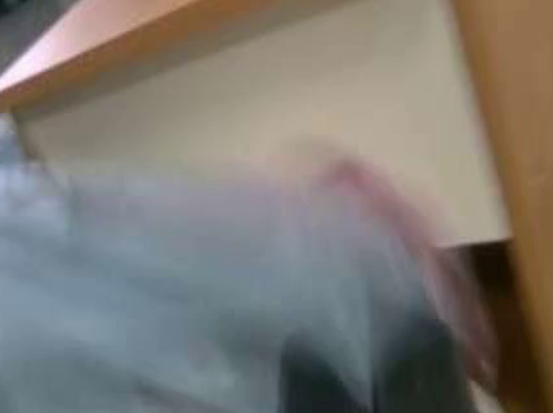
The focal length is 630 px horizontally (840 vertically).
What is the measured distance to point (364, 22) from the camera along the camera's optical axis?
36.5 centimetres

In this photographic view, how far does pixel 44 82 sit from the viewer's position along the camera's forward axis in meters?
0.487

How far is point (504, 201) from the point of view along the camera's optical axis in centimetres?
38.6

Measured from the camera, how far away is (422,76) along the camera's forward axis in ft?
1.213

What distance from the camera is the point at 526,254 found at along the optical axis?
39.6 cm

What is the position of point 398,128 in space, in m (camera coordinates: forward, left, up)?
(0.396, -0.077, 0.037)

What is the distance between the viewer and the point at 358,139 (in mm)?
413

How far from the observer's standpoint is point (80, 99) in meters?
0.498

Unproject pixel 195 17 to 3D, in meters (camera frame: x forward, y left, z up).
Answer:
(0.395, 0.050, 0.087)

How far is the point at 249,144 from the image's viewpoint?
1.490 ft

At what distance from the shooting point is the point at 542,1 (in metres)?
0.458
